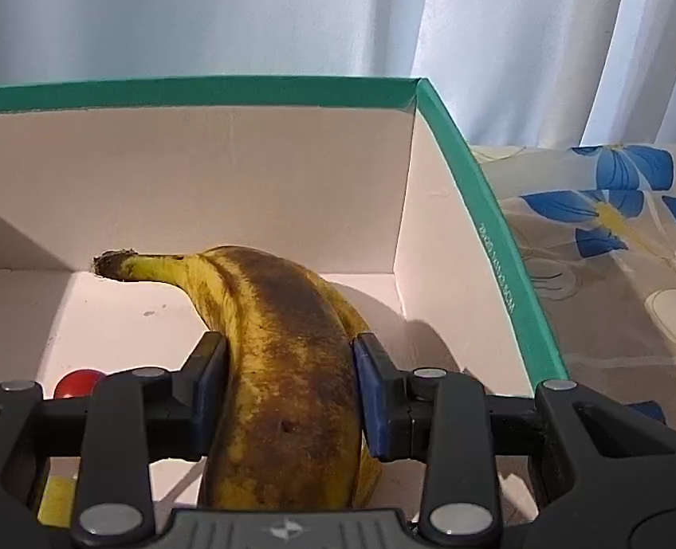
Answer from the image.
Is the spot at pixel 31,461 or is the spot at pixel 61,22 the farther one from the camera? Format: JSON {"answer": "spot at pixel 61,22"}
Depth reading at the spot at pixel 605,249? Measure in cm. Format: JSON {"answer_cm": 32.6}
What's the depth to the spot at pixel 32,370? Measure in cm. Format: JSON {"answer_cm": 24.4}
